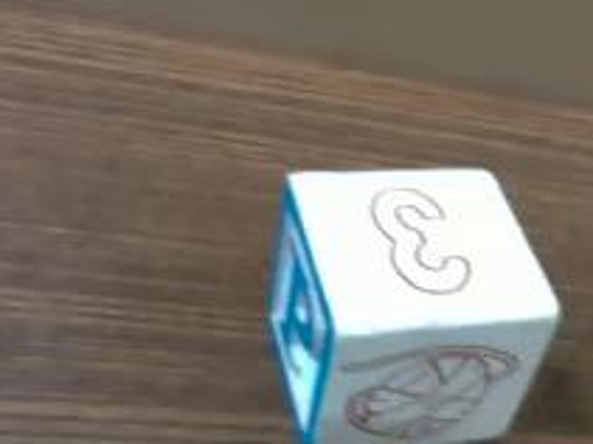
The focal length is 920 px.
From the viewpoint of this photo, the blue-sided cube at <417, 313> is four inches away.
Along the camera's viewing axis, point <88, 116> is seven inches out.
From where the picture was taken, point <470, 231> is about five inches away.
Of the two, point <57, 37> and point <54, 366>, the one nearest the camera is point <54, 366>.
